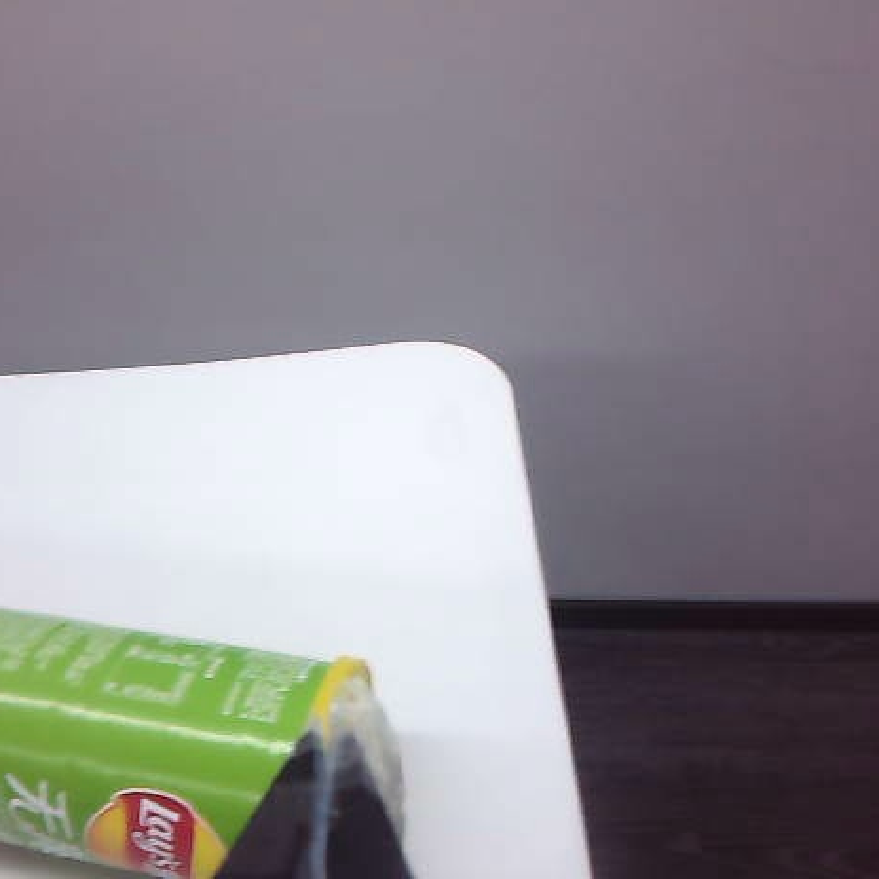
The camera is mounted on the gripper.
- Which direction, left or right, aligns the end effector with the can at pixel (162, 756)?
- Left.
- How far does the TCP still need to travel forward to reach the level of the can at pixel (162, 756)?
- 86mm.
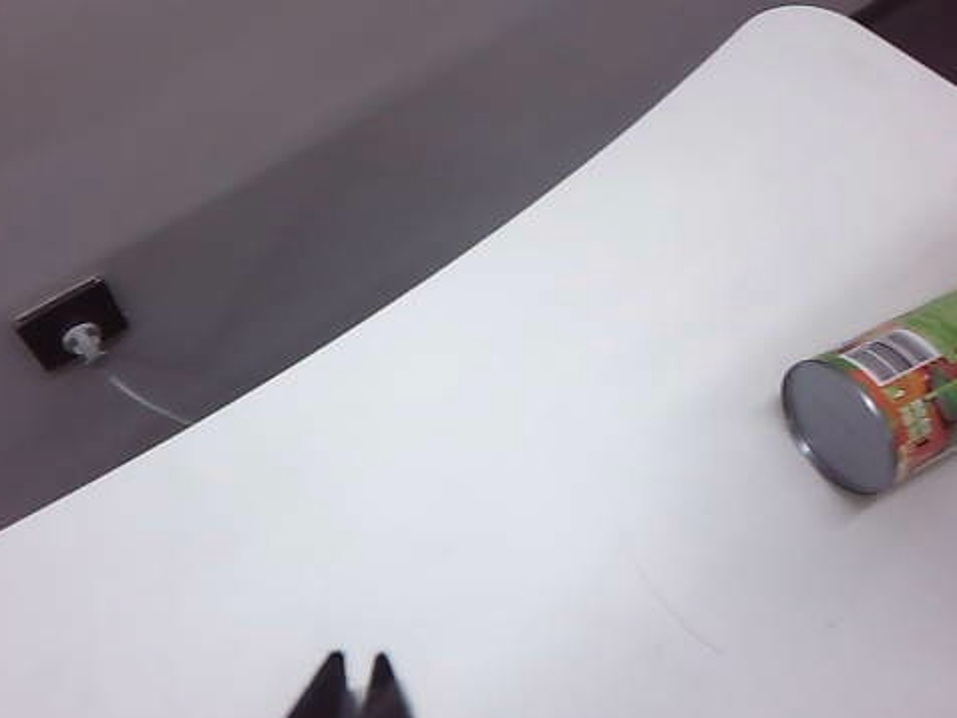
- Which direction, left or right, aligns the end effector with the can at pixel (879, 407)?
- Right.
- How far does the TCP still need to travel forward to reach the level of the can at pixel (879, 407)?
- 260mm.
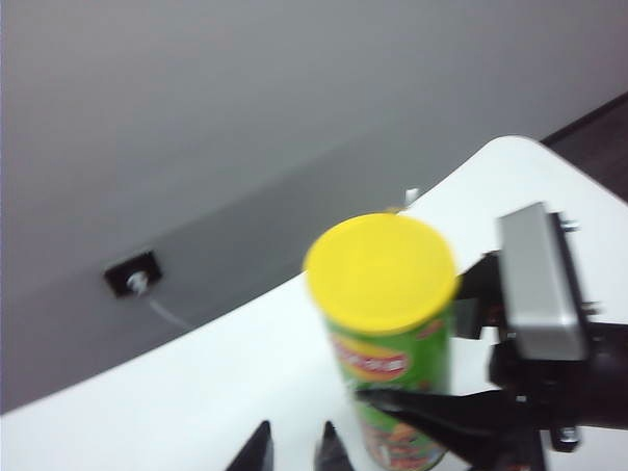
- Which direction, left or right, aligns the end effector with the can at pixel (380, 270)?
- Right.
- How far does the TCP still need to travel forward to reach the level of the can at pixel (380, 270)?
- 120mm.
